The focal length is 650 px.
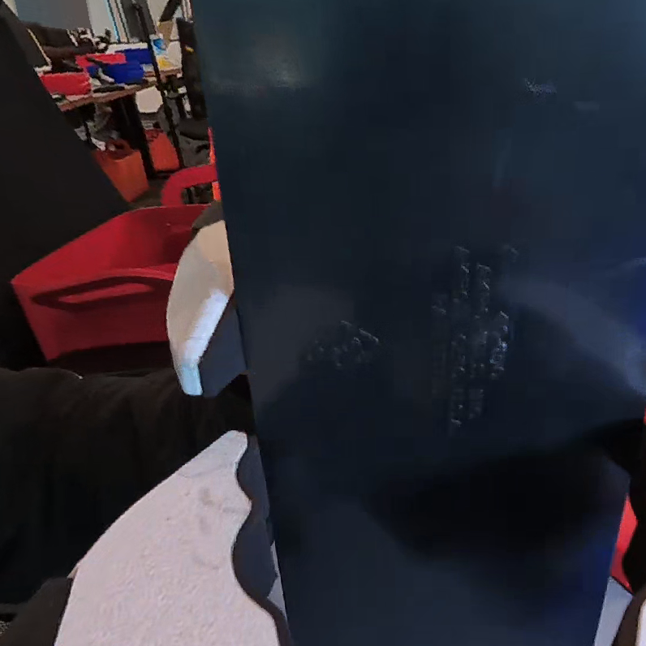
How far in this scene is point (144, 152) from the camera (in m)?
5.206

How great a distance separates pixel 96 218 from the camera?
1260 mm

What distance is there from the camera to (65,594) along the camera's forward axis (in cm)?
8.8

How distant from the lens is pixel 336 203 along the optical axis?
108 millimetres

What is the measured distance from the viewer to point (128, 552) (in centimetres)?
9.5

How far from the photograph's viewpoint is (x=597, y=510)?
0.118 metres

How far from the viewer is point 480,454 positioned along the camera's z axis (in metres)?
0.118

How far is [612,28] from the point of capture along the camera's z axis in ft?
0.305

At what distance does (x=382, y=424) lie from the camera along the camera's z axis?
11.9cm
